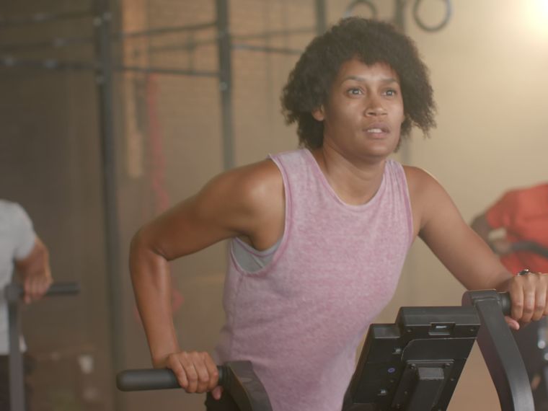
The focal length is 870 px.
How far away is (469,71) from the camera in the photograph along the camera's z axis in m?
4.90

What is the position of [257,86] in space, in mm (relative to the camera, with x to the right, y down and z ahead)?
(-106, -750, 5494)

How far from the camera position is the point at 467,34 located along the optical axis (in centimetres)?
492

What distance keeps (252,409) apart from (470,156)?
3805 mm

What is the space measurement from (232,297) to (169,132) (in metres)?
3.88

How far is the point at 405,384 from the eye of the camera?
1.24 meters

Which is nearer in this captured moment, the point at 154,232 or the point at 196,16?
the point at 154,232

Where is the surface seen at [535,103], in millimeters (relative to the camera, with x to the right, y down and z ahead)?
(1393, -544, 4557)

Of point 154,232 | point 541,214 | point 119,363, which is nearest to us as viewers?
point 154,232

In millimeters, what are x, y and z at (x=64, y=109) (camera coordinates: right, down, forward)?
(-1553, -710, 6529)

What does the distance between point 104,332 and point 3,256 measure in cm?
299

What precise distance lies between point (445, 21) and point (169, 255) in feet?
9.61

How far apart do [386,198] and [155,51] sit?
4004mm

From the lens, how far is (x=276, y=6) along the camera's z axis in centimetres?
554

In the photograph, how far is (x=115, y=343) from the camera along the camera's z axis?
14.2 feet

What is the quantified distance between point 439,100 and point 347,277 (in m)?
3.48

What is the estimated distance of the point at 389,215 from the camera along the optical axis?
1704 millimetres

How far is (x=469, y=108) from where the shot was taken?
16.1 feet

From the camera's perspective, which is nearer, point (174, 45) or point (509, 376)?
point (509, 376)

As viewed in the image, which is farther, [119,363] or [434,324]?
[119,363]

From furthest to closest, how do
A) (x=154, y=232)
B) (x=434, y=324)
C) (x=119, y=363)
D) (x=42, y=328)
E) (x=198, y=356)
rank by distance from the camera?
(x=42, y=328) > (x=119, y=363) > (x=154, y=232) > (x=198, y=356) > (x=434, y=324)

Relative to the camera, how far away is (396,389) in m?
1.24

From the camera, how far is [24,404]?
2.85 metres
